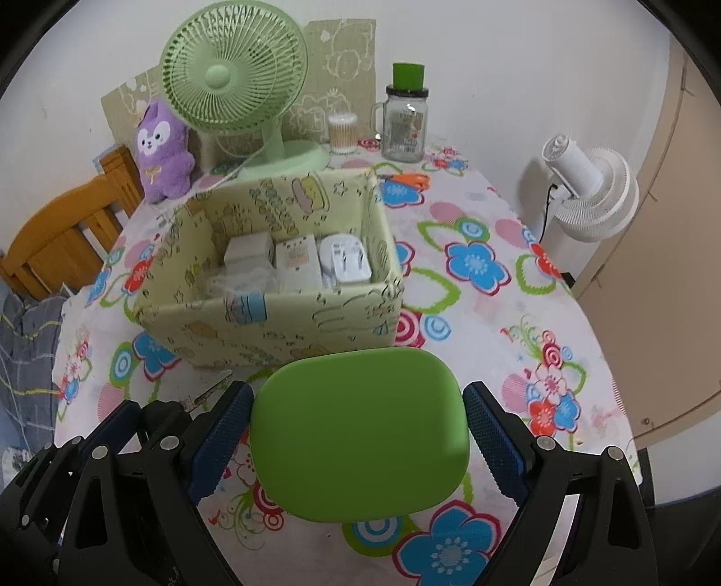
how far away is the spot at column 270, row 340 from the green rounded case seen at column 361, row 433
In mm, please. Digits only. 112
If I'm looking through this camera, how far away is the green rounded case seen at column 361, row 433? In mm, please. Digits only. 101
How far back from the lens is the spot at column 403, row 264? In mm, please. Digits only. 300
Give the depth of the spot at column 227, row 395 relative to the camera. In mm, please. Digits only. 95
